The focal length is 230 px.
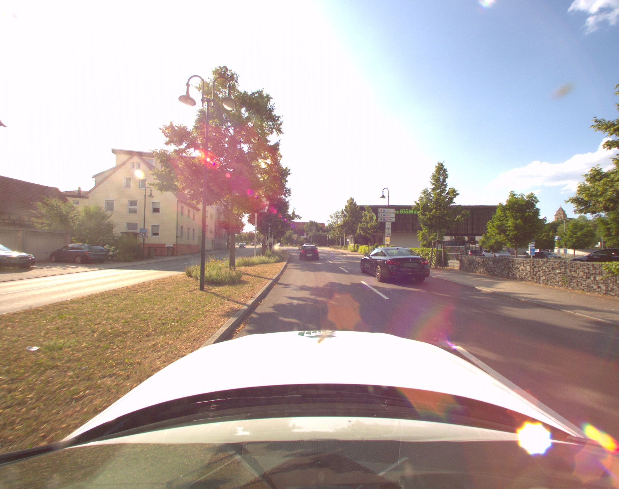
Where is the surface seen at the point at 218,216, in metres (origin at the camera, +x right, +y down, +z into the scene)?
(-23.05, -6.30, 55.97)

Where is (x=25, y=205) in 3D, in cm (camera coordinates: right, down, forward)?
(-3487, -446, 2806)

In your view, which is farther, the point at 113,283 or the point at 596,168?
the point at 113,283

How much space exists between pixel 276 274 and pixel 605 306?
394 inches

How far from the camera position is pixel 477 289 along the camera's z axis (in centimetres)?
757

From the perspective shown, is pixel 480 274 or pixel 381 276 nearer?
pixel 381 276

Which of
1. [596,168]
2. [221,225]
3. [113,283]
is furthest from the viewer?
[221,225]

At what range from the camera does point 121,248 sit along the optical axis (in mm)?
20269

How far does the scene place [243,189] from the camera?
9.56 meters

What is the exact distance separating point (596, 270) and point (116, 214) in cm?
3797

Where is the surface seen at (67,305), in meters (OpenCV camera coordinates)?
(-5.55, 1.39, 5.21)

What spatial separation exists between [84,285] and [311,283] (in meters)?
8.76

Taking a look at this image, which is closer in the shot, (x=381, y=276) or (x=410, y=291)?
(x=410, y=291)

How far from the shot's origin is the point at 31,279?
35.5 feet

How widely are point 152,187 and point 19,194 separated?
35.1 m

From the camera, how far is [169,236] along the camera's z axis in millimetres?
28524

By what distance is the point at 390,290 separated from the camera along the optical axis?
740 centimetres

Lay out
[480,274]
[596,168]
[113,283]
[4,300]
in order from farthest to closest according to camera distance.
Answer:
[480,274] > [113,283] > [4,300] > [596,168]

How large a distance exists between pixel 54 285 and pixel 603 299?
1761 cm

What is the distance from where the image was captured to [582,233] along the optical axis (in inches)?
1222

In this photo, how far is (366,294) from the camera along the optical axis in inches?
274

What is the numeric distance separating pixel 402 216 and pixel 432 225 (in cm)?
3457

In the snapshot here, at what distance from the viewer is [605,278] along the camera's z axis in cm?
634
